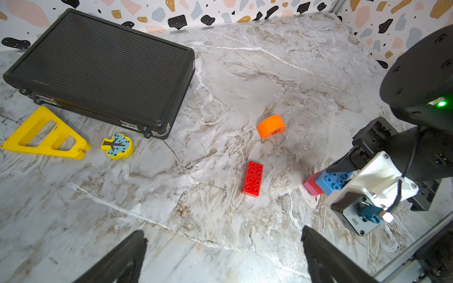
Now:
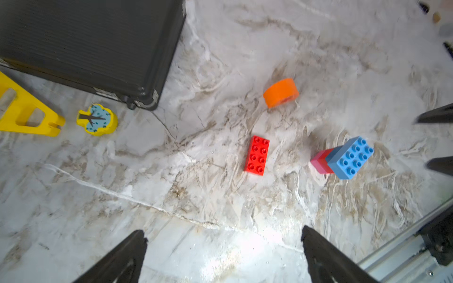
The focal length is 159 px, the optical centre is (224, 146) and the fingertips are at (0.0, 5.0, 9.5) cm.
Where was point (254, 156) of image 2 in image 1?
[250, 178]
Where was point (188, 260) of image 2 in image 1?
[188, 279]
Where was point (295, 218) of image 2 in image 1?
[290, 239]
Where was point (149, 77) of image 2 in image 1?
[165, 112]
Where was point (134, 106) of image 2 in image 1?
[149, 136]
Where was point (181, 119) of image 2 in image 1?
[187, 147]
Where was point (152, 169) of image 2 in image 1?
[160, 189]
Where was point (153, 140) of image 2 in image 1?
[162, 164]
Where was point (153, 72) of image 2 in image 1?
[168, 109]
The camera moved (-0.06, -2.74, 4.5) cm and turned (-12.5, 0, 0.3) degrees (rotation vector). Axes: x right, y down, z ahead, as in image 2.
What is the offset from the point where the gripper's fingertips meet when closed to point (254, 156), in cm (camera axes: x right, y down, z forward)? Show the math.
Match in image 1: (250, 178)
Lens distortion: small, but non-square pixels can throw off triangulation
Depth by eye ≈ 28.3 cm
Right of the camera ≈ 5.4 cm
Down from the camera ≈ 1.6 cm
From the fingertips = (right, down, depth) - fingertips = (5.4, 1.6, 28.3) - (0.0, 5.0, 9.5) = (5.4, -3.4, 18.8) cm
Would closing now pinch that exact spot? no
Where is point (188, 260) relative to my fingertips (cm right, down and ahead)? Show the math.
Match in image 1: (188, 279)
Lens distortion: small
Without the rotation = (188, 279) rotated by (12.5, 0, -0.3) degrees = (193, 229)
Shift in y = 229 - 260 = -31 px
Pixels from centre = 229 - 146 = 83 px
Depth = (focal length × move down - pixels from centre × move ahead) / shift = (159 × (-2.74) - 83 × 4.5) / (-31) = (-435.66 - 373.5) / (-31) = -809.16 / (-31) = 26.1 cm
Right of the camera ≈ -5.9 cm
Down from the camera ≈ 17.4 cm
From the fingertips = (right, down, depth) - fingertips = (-5.9, 17.4, 26.1) - (0.0, 5.0, 9.5) = (-5.9, 12.4, 16.6) cm
Would closing now pinch that exact spot? no
